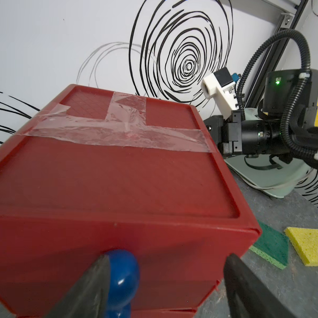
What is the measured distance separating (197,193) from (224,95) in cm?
22.0

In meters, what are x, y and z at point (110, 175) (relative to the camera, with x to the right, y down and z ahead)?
(-0.035, 0.011, 0.132)

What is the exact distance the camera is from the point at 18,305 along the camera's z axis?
6.13 inches

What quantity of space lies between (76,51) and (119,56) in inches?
3.21

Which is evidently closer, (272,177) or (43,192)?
(43,192)

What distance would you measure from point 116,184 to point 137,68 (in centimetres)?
35.6

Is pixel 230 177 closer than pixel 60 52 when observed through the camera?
Yes

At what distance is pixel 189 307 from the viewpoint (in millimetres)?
189

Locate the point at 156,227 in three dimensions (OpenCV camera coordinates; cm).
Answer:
(-0.1, 3.7, 10.4)

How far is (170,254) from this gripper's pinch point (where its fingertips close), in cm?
2.9

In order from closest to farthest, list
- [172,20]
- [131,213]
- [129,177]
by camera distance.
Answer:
[131,213] < [129,177] < [172,20]

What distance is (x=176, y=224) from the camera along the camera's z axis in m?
0.104

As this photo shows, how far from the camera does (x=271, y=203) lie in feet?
1.551

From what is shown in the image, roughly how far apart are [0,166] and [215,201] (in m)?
0.145

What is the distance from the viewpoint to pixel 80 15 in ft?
1.022

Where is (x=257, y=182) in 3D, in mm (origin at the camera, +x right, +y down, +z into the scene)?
(275, 60, 486)

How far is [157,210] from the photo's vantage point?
0.114m

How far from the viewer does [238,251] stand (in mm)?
123

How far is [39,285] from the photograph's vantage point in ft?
0.445

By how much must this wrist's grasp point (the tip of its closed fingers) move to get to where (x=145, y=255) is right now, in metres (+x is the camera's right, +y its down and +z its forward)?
(-0.013, 0.011, 0.026)

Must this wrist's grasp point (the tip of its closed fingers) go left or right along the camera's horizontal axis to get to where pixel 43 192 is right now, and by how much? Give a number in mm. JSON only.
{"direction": "left", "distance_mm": 74}

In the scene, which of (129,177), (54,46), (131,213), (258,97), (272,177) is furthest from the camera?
(258,97)

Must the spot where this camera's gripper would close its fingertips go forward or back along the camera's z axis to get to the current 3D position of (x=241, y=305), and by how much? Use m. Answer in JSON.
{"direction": "back", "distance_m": 0.022}

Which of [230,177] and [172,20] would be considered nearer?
[230,177]

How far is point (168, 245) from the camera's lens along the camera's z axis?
0.115 meters

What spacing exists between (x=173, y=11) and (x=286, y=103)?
297 millimetres

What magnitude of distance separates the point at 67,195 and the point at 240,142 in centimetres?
23.7
